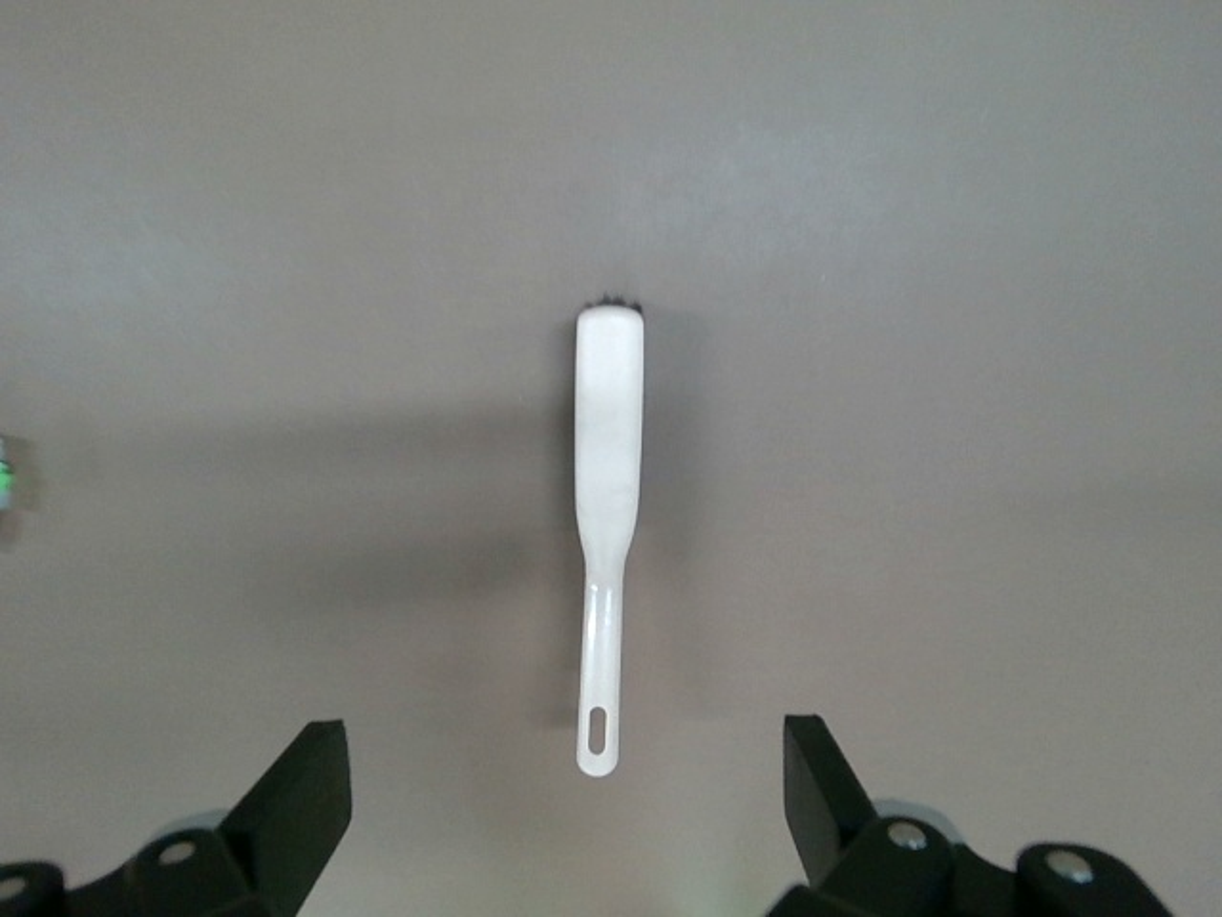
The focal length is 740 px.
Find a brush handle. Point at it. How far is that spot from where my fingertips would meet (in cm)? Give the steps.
Where the fingertips would meet: at (567, 730), depth ≈ 16.4 cm
Brush handle: at (604, 593), depth ≈ 46.1 cm
Forward = object depth - fingertip depth = 46.1 - 16.4 = 29.7 cm
Right of the fingertips ≈ 0.4 cm
Down from the fingertips ≈ 2.2 cm
Distance = √(forward² + right² + down²) = √(29.7² + 0.4² + 2.2²) = 29.8 cm
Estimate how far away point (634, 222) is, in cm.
44.9
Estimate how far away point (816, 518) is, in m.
0.492
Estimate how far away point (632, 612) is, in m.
0.511
